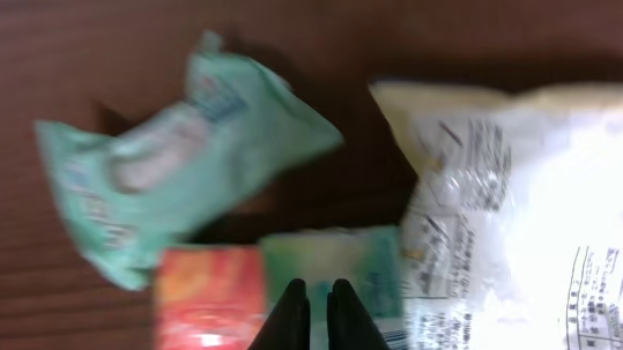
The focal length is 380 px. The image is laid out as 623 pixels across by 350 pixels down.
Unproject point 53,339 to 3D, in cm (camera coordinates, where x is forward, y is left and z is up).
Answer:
(18.4, 12.6, -8.0)

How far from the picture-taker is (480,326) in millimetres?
125

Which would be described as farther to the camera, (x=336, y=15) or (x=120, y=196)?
(x=336, y=15)

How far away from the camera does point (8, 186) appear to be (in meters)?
0.195

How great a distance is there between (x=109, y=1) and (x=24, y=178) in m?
0.103

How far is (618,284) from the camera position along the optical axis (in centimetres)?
12.0

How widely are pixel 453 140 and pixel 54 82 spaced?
0.662 feet

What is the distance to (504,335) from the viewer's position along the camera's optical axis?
12.5 centimetres

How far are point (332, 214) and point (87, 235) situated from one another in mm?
102

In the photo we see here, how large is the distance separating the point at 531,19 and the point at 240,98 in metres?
0.139

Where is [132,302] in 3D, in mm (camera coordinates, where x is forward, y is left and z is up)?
(181, 86, -61)

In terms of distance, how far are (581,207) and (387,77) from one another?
96 millimetres

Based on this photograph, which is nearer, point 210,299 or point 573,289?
point 573,289

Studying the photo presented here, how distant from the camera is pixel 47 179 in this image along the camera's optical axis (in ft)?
0.633

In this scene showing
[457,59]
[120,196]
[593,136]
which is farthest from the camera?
[457,59]

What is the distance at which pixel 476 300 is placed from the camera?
125 millimetres

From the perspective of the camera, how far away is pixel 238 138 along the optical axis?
14.4 centimetres

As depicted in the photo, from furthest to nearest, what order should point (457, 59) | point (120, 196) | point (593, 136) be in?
1. point (457, 59)
2. point (120, 196)
3. point (593, 136)

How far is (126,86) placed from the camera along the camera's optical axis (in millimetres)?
193

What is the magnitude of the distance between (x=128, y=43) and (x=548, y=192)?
0.202 m

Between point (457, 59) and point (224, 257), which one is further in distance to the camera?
point (457, 59)

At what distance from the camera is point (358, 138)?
17.6cm

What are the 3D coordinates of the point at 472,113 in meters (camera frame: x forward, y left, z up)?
(0.122, -0.053, 0.020)
